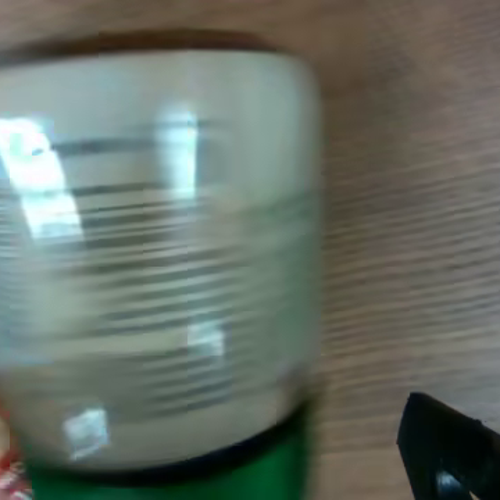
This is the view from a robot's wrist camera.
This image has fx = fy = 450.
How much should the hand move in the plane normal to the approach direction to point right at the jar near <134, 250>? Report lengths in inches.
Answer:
Move the gripper 0.5 in left and 0.8 in up.
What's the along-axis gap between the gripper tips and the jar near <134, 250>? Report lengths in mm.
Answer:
Still 38 mm.
